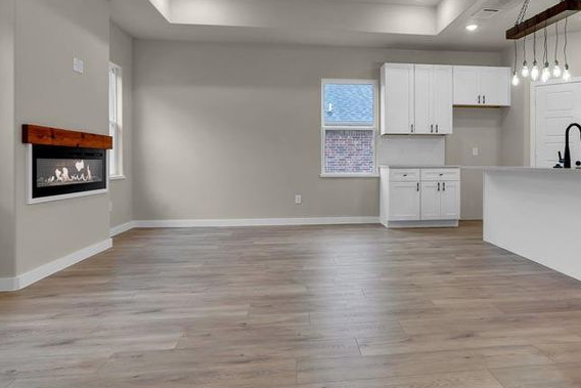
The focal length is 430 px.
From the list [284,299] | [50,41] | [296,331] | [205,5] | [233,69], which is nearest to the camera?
[296,331]

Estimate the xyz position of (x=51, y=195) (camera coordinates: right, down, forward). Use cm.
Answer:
(-200, -1, 403)

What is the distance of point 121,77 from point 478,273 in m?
5.20

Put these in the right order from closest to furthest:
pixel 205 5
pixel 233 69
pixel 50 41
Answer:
pixel 50 41, pixel 205 5, pixel 233 69

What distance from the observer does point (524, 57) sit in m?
5.80

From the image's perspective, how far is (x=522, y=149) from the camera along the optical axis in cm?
618

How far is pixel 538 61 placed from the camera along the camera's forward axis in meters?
6.07

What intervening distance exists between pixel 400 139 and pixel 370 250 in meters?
2.57

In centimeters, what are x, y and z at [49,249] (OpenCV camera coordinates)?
(-201, 45, 407)

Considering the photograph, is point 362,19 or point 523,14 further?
point 362,19

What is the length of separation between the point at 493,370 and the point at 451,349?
0.83 feet

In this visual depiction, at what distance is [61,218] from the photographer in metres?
4.25

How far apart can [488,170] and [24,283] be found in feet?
14.2

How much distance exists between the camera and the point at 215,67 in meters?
6.53

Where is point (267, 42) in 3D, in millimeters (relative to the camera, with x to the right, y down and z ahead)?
(-312, -2235, 6301)

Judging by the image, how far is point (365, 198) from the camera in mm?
6684

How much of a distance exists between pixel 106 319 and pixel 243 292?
89 centimetres

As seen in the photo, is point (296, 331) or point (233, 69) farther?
point (233, 69)

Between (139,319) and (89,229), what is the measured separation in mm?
2227

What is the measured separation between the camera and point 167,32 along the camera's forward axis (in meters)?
6.03

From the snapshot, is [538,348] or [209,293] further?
[209,293]

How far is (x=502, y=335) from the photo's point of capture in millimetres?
2303

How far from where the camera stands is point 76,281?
384 cm
